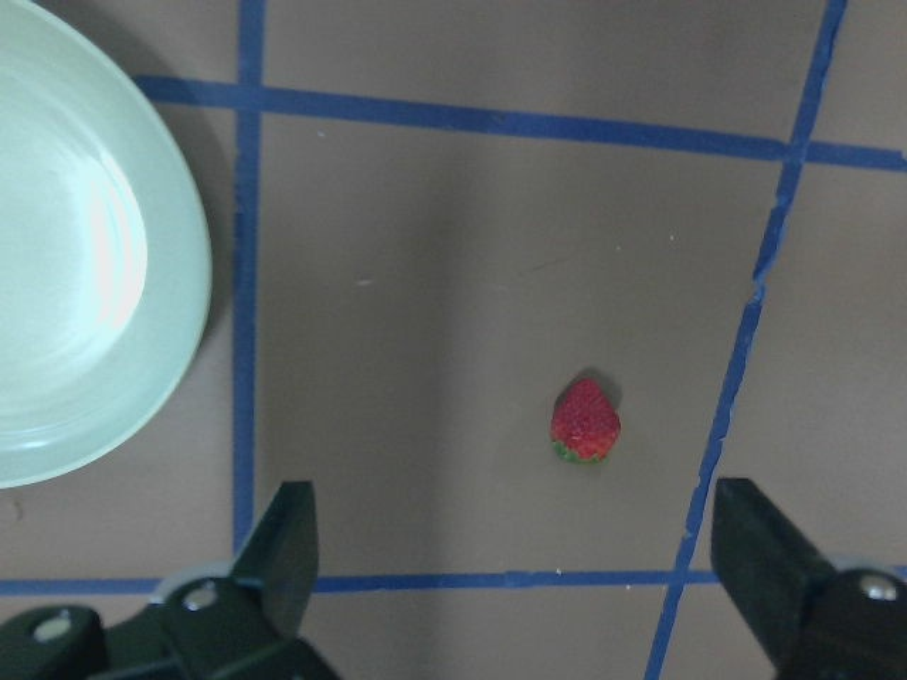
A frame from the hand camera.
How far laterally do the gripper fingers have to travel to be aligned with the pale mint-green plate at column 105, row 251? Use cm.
Probably 15.8 cm left.
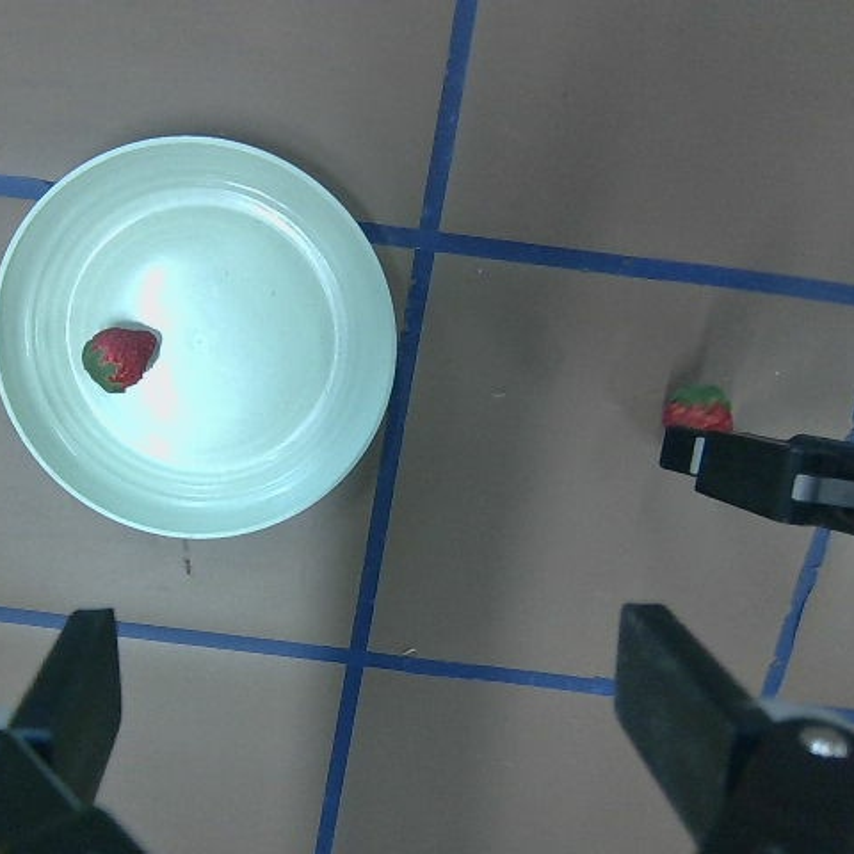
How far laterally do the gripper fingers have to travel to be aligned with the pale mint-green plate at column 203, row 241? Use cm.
Probably 6.8 cm left.
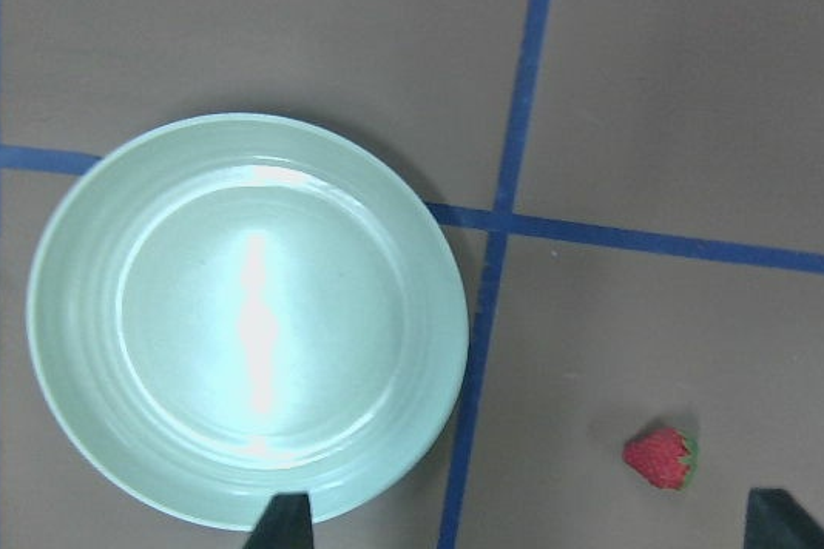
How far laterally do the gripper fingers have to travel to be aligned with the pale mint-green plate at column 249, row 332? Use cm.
Probably 12.5 cm left.
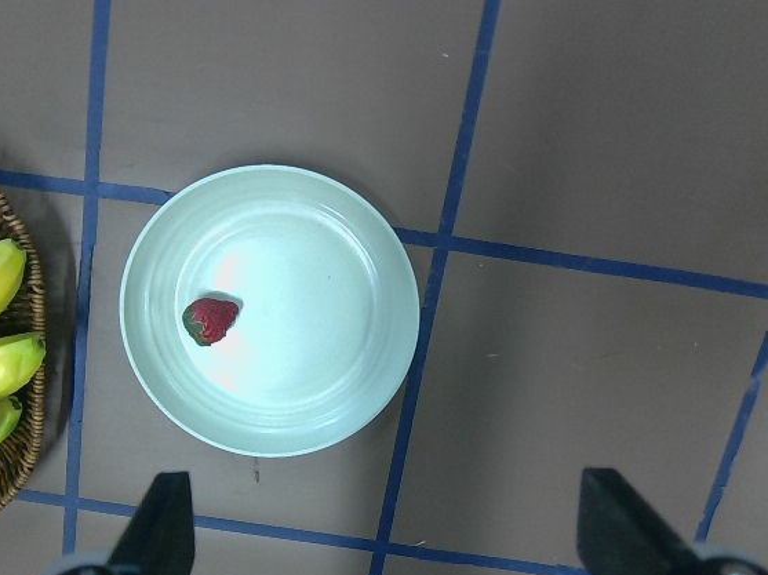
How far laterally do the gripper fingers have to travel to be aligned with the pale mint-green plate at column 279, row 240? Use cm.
Probably 5.7 cm left.
